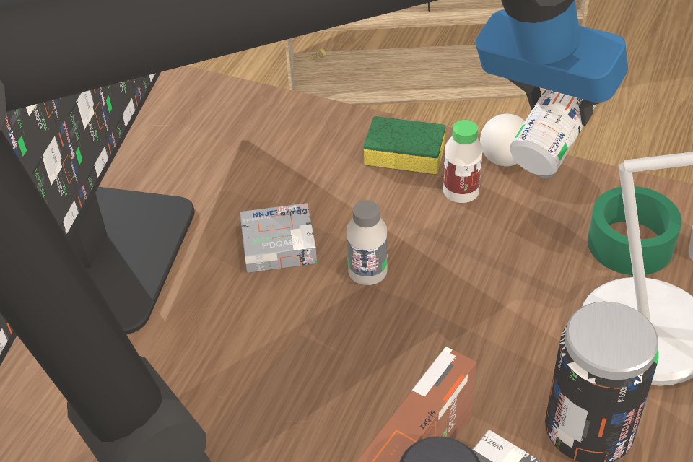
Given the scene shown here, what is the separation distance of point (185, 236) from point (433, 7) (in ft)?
4.69

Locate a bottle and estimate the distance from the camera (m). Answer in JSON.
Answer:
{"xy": [367, 244], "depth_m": 1.126}

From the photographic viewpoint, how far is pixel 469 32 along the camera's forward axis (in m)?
2.83

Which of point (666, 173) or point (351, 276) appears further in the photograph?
point (666, 173)

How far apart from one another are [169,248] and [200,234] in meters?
0.05

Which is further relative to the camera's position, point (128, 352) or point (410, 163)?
point (410, 163)

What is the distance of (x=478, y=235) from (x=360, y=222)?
182 millimetres

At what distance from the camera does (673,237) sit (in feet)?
3.76

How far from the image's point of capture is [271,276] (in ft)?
3.90

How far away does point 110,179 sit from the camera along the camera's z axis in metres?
1.32

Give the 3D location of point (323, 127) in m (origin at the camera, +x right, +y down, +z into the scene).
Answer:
(-0.032, -0.141, 1.378)

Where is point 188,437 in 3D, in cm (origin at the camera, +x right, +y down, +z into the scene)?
(-13.5, 17.6, 86.6)

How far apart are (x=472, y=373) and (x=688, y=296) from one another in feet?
0.98

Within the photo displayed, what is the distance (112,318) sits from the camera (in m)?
0.77

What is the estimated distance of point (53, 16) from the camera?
59.0cm

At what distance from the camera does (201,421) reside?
1.05 meters

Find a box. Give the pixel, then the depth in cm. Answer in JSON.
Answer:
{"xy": [278, 237], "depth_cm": 119.3}

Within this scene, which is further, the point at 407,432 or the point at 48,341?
the point at 407,432

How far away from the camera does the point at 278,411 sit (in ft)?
3.46
